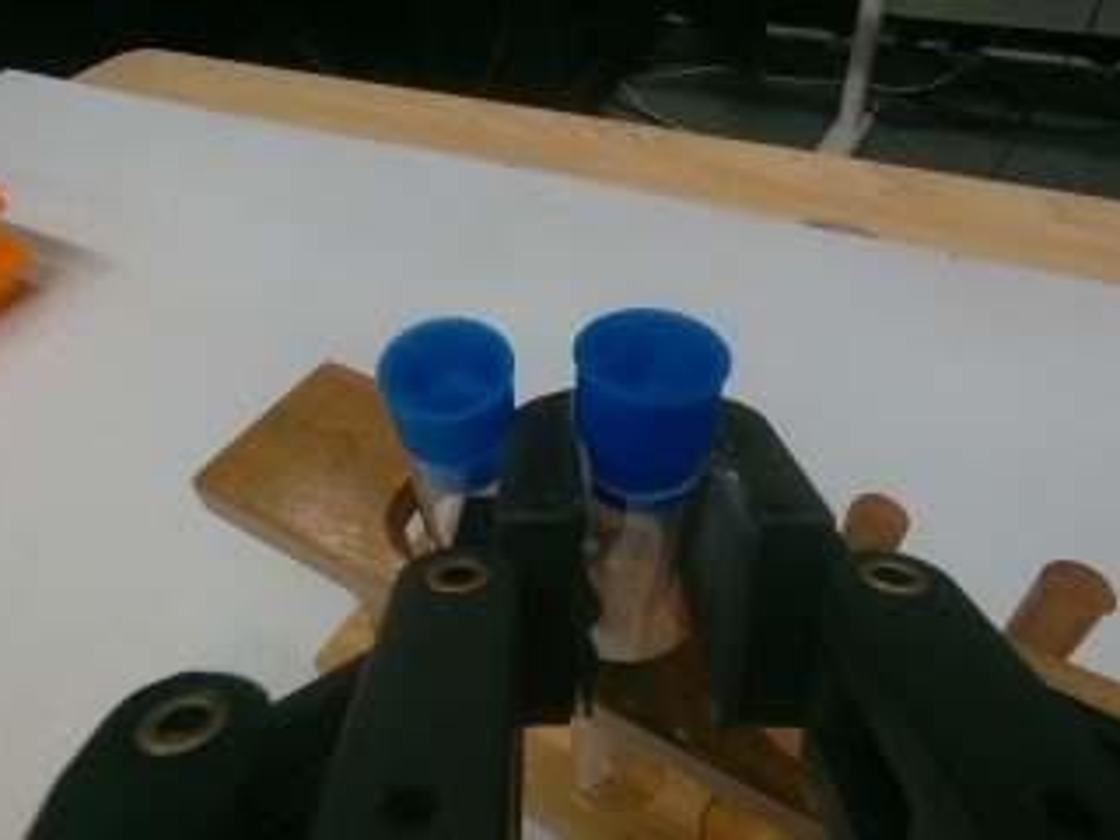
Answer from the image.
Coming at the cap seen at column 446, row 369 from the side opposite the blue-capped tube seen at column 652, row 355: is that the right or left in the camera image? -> left
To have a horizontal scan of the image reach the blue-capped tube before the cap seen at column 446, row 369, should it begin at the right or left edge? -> right
